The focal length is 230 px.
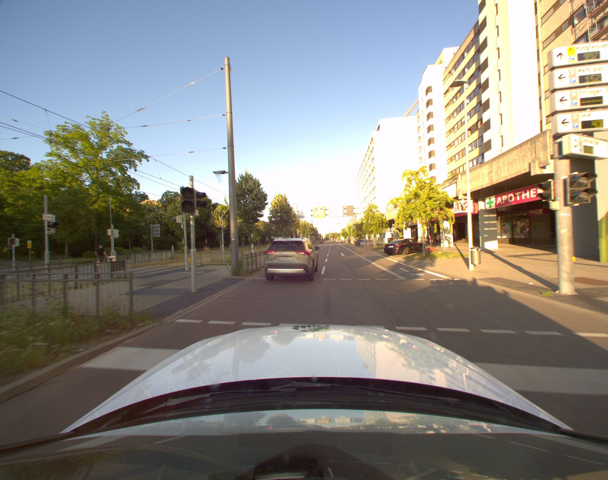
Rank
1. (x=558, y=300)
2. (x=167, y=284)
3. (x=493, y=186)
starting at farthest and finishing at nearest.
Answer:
(x=493, y=186) → (x=167, y=284) → (x=558, y=300)

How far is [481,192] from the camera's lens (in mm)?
19458

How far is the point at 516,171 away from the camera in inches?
546

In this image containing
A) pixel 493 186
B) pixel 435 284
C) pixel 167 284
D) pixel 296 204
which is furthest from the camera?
pixel 296 204

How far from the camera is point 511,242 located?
23706mm

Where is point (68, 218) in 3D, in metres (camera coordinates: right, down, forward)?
(-28.66, -2.35, 27.18)

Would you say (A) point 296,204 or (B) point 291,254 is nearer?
(B) point 291,254

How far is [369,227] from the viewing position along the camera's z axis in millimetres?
36425

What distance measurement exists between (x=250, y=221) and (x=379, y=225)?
2542 centimetres

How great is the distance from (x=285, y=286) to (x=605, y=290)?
356 inches

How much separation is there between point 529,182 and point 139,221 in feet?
158

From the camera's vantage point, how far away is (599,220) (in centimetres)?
1000

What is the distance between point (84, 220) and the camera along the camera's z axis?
27.9 m

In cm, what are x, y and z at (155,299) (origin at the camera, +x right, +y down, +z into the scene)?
(-432, 170, 644)

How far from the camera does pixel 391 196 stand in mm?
62553

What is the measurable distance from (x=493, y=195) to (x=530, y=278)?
14.5m

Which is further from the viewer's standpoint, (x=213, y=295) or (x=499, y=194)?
(x=499, y=194)

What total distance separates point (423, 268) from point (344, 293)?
298 inches

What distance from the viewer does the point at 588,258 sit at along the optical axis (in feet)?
37.6

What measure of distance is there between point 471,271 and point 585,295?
14.5 feet

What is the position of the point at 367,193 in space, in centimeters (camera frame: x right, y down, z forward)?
(2027, -1539, 7786)

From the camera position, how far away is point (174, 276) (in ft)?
35.7
